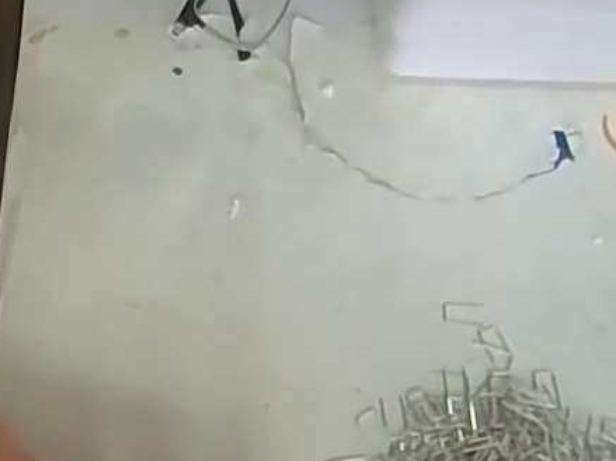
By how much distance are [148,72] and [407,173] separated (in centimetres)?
12.4

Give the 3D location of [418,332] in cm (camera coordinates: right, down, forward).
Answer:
(4.2, 4.0, 33.2)

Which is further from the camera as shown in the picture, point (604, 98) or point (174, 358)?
point (604, 98)

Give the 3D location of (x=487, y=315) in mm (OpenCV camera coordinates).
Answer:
(69, 33, 336)

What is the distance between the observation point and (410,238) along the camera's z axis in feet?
1.15

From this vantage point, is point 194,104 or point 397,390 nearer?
point 397,390

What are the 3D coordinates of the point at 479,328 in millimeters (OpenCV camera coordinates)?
(66, 38, 334)

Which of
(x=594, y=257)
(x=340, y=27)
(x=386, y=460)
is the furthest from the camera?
(x=340, y=27)

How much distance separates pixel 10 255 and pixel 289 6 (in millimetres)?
170

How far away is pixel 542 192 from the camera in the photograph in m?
0.37

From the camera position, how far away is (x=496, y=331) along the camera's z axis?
33.5 centimetres

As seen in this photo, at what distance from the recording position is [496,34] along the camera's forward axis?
0.35 meters

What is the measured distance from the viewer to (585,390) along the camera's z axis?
331 millimetres

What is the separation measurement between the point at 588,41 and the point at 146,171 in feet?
0.63

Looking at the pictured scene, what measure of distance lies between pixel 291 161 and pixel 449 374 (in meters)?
0.11

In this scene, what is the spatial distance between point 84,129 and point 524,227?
0.19 metres

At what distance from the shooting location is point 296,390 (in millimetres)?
318

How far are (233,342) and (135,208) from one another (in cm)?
6.9

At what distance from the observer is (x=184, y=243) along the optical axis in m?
0.33

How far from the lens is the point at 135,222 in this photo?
33.3 centimetres

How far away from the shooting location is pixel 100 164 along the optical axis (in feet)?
1.12

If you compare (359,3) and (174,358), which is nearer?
(174,358)

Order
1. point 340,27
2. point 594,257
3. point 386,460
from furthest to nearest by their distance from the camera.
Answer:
point 340,27, point 594,257, point 386,460
